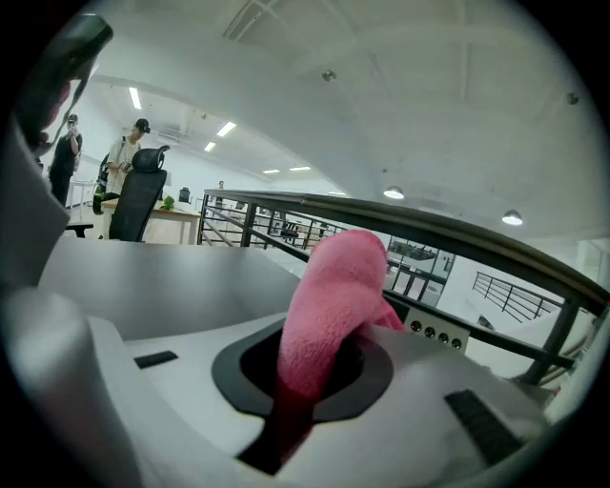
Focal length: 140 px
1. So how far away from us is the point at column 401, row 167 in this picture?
The point at column 401, row 167 sits about 3498 mm away.
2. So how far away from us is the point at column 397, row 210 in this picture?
The point at column 397, row 210 sits about 334 mm away.
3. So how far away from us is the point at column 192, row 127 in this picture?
The point at column 192, row 127 sits about 3717 mm away.
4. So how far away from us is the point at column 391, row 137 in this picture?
The point at column 391, row 137 sits about 2678 mm away.
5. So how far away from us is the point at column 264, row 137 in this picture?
The point at column 264, row 137 sits about 2203 mm away.
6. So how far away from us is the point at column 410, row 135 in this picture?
The point at column 410, row 135 sits about 2365 mm away.
